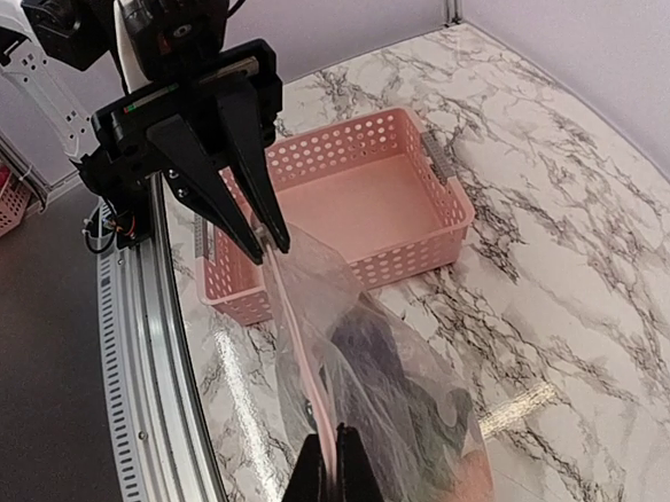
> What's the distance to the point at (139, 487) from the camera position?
363 mm
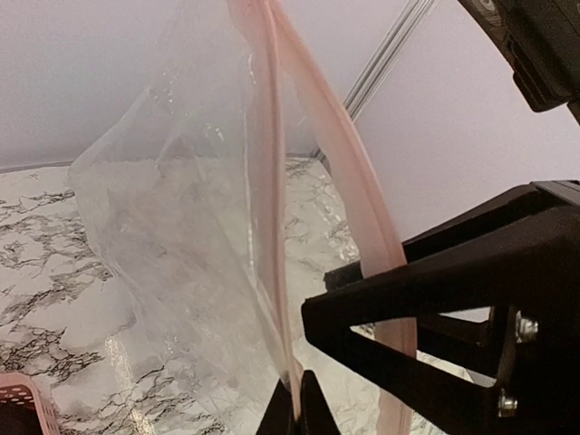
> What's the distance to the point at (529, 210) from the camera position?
69 mm
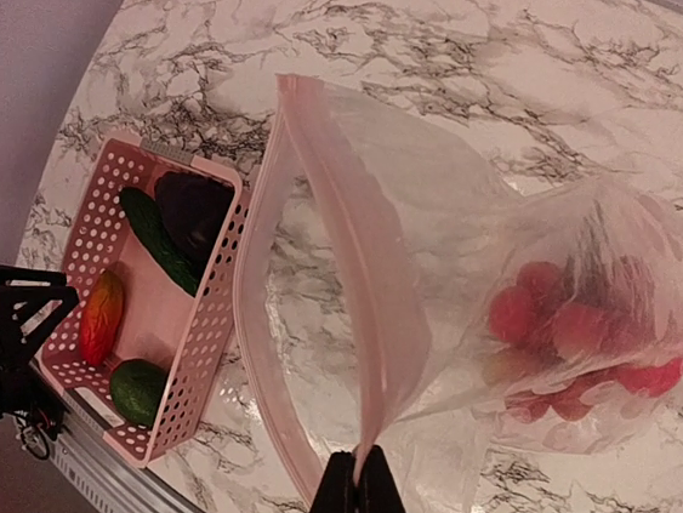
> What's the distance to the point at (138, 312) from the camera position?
451 mm
